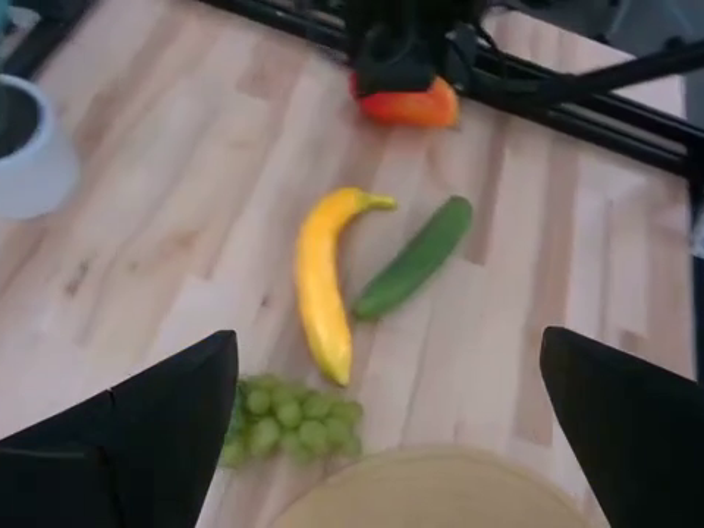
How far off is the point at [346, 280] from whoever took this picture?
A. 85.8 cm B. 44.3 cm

B.

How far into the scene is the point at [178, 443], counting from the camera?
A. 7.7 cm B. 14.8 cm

A.

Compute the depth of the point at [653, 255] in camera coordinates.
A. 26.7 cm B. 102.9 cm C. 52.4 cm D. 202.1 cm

C.

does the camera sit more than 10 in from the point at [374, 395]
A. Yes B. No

A.

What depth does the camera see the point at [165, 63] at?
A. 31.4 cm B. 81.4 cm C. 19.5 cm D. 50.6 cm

D.

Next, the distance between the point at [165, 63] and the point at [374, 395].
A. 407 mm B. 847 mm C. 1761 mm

A.

